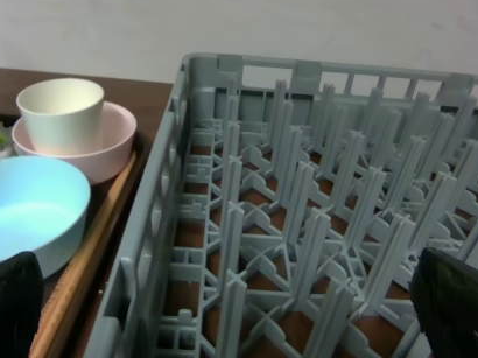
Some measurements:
how far forward along the gripper's axis is the light-blue bowl seen at [5, 210] relative to the finger tips
In cm, please.
Answer:
19.7
Distance from the end of the fingers to the pinkish bowl seen at [100, 163], please. In cm, please.
Answer:
28.3
Which side of the fingers is the light-blue bowl seen at [5, 210] on, and how far over, in cm?
Answer:
left 18.6
